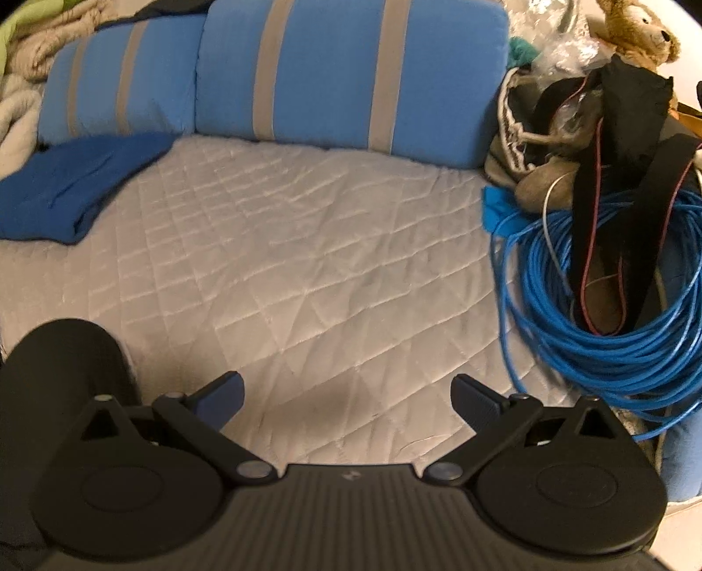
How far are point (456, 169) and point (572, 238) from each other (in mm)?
265

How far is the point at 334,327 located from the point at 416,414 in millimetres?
104

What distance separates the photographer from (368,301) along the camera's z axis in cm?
31.2

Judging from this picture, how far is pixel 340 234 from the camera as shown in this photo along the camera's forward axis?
0.38m

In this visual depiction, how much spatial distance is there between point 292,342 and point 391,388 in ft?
0.30

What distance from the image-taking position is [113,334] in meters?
0.26

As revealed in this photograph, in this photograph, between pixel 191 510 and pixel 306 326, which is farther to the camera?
pixel 306 326

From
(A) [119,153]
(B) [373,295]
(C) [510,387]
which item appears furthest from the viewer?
(A) [119,153]

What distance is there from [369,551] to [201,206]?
479 mm

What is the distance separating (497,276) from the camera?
35.0 cm

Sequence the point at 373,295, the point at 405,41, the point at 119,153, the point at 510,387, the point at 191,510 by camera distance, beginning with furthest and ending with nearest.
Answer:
the point at 119,153 > the point at 405,41 > the point at 373,295 > the point at 510,387 > the point at 191,510

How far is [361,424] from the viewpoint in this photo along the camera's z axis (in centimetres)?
23.4

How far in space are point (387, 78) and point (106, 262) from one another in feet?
1.62

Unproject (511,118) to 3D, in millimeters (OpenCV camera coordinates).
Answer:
(248, -271, 406)

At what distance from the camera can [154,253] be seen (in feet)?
1.16

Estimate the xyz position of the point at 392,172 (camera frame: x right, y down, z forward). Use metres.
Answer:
(0.064, -0.186, 0.469)

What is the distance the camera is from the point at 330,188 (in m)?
0.44

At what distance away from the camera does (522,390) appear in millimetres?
252

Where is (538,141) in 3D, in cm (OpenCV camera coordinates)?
(28.0, -22.9, 38.9)

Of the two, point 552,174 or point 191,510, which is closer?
point 191,510

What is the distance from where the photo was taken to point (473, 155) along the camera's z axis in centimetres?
49.2

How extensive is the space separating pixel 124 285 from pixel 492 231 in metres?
0.46

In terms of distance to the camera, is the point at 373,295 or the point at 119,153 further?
the point at 119,153
